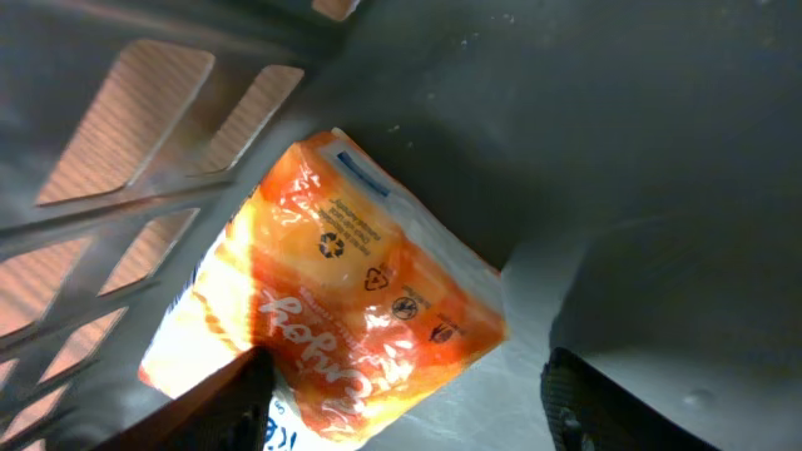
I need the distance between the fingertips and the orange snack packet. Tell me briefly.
Something like 33 mm.
